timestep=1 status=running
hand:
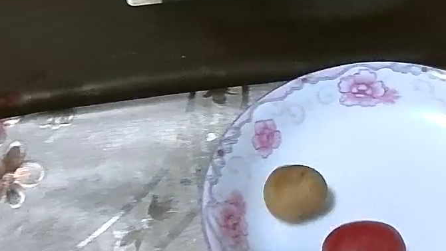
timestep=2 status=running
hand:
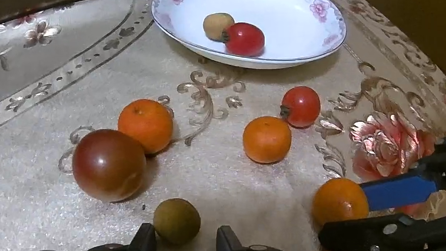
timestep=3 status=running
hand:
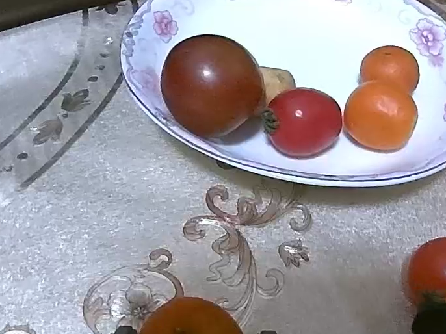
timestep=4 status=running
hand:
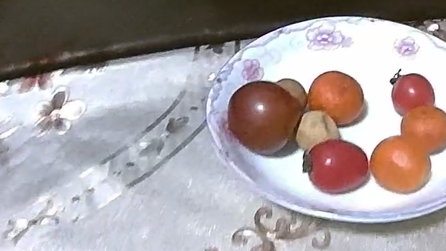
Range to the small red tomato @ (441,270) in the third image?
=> 16cm
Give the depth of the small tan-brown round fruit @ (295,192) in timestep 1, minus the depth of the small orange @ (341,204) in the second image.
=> 6cm
